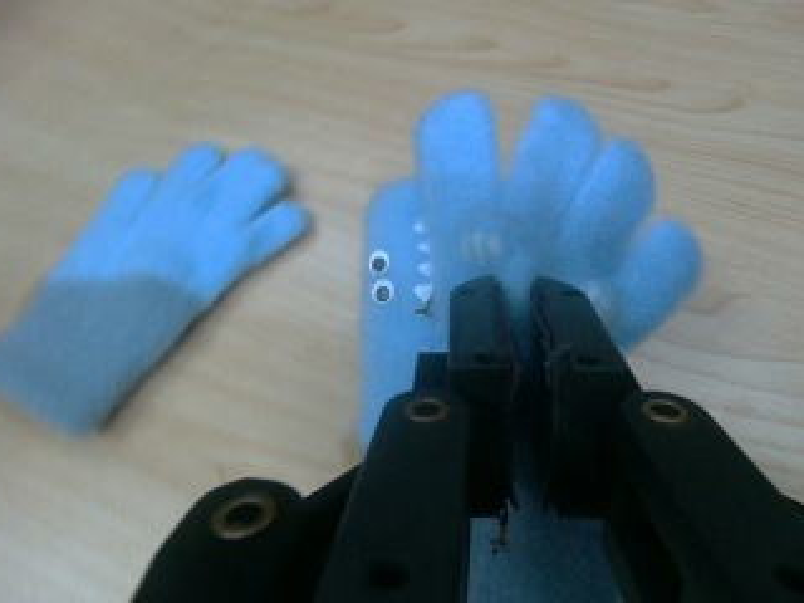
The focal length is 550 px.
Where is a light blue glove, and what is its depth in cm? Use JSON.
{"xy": [192, 222], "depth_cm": 21.8}
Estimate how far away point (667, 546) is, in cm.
5.6
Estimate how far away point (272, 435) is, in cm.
19.3
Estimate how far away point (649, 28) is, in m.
0.266
